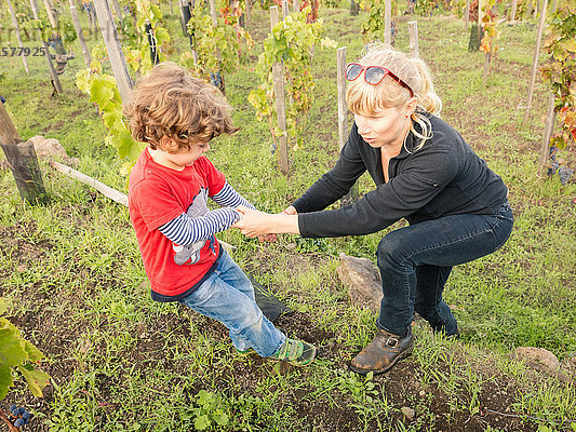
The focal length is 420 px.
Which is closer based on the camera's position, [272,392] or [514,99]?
[272,392]

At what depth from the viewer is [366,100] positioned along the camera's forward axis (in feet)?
5.84

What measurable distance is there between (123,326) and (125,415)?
0.62 meters

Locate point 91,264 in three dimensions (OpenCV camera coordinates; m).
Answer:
(-1.45, 0.35, 3.09)

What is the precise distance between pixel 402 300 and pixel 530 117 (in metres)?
5.01

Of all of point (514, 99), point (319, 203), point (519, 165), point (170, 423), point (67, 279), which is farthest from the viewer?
point (514, 99)

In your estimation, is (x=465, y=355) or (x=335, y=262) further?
(x=335, y=262)

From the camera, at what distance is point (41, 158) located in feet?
15.9

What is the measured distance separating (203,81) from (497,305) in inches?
104

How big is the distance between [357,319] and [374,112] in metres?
1.32

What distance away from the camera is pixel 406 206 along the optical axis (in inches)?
74.8

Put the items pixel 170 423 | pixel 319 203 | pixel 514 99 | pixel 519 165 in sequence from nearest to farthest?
pixel 170 423 → pixel 319 203 → pixel 519 165 → pixel 514 99

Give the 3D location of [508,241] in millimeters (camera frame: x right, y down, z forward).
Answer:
(1983, 228, 3751)

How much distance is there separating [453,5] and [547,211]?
1306 cm

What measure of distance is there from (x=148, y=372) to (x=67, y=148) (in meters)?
4.44

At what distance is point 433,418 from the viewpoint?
2.02 metres

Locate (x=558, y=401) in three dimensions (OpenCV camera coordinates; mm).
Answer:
(1331, 913, 2052)

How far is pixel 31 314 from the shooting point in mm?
2696

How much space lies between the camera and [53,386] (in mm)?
2251

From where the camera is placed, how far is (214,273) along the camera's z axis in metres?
2.15

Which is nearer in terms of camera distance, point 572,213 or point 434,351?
point 434,351

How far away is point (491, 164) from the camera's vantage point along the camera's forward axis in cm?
479

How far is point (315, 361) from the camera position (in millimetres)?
2337
